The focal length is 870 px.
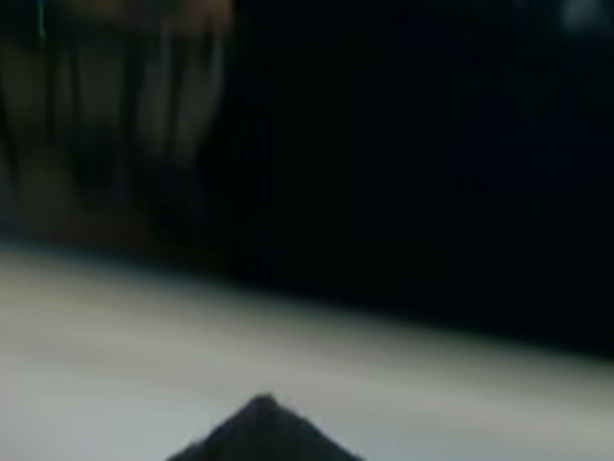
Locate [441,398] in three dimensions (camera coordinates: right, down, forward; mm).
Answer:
(80, 101, 533)

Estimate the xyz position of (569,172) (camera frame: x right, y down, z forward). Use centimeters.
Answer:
(17.5, -3.9, 58.8)

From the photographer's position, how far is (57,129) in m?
0.572

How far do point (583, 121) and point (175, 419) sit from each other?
326mm

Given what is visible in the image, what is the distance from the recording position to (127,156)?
0.582 meters

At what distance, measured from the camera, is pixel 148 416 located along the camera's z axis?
1.794ft

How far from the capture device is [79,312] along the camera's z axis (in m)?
0.519

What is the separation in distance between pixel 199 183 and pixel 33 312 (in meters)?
0.140

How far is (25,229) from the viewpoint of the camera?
1.970ft

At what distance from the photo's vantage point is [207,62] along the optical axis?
1.822 feet

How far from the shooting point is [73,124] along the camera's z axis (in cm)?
57.0

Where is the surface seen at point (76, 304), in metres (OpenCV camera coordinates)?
(-0.139, 0.044, 0.518)

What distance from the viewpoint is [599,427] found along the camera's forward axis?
1.769ft

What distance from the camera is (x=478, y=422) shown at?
53.8 centimetres

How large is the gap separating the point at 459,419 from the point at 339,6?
265 mm
